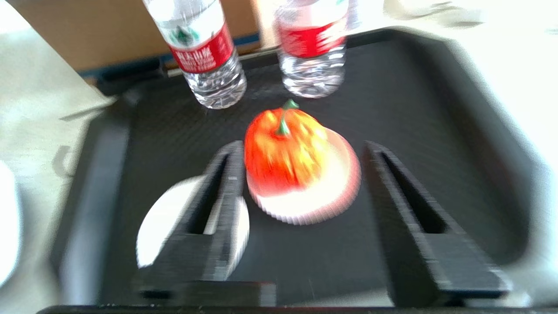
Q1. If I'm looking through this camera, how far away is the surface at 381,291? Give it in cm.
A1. 22.1 cm.

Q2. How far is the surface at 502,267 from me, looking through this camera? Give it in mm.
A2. 214 mm.

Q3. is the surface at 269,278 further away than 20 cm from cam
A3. Yes.

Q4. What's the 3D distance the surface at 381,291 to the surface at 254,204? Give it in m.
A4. 0.135 m.

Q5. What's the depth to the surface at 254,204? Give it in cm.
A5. 28.1 cm.

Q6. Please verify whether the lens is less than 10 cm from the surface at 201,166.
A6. No.

